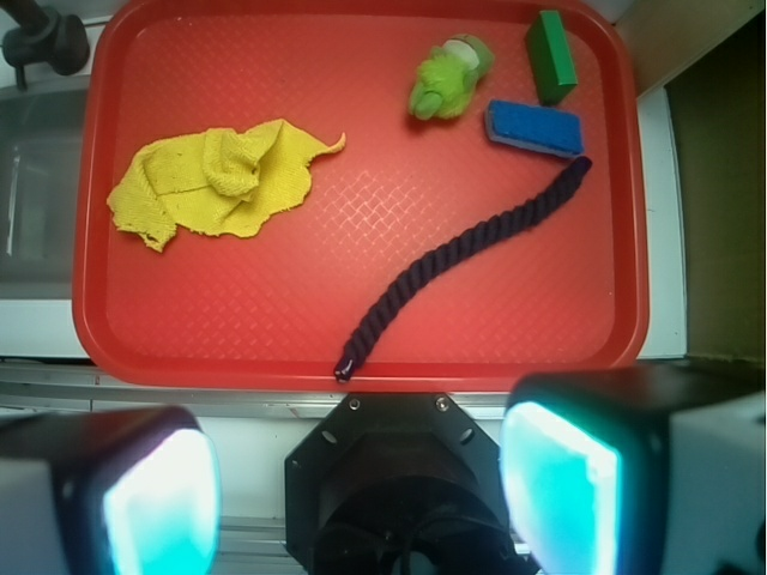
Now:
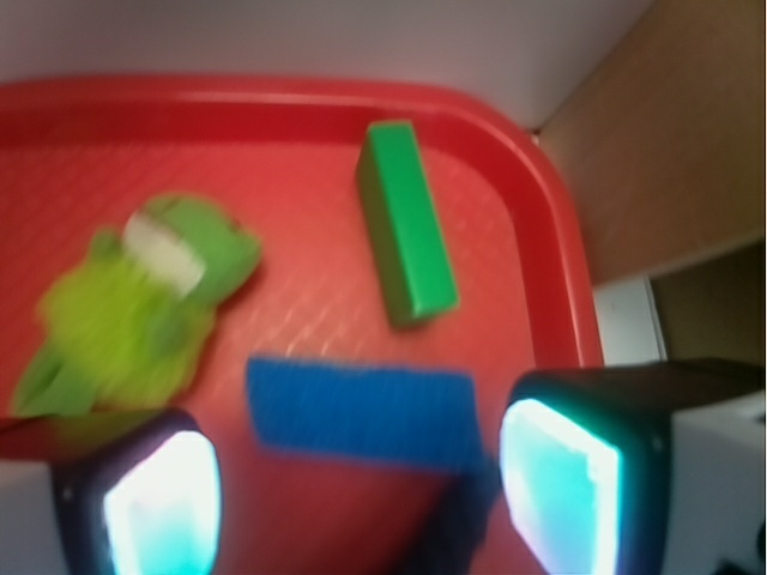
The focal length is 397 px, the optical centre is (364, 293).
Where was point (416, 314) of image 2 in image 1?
[559, 85]
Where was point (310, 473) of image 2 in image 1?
[505, 160]
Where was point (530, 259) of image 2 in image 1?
[607, 83]
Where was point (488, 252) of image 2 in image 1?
[586, 78]
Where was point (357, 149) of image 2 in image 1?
[526, 25]
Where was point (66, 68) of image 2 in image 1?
out of view
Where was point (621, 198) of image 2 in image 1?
[651, 52]
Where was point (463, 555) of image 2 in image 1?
[570, 190]
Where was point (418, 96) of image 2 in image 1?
[558, 1]
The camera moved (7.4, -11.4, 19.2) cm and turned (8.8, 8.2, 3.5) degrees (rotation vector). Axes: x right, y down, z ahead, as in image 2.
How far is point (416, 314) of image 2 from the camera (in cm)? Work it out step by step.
Same point in image 1: (559, 85)
Lens distortion: too large to triangulate
Depth ≈ 11.2 cm
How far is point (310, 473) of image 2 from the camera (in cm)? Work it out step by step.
Same point in image 1: (505, 160)
Lens distortion: small
Corrected for the turn = (505, 160) rotated by (-8.8, -8.2, -3.5) degrees = (434, 223)
Parallax in y = 223 − 473 = -250 px
Pixels from centre = 223 − 293 = -70 px
Depth = (focal length × move down − pixels from centre × move ahead) / parallax = (397 × (-11.4) − (-70) × 19.2) / (-250) = (-4525.8 − (-1344)) / (-250) = -3181.8 / (-250) = 12.7 cm
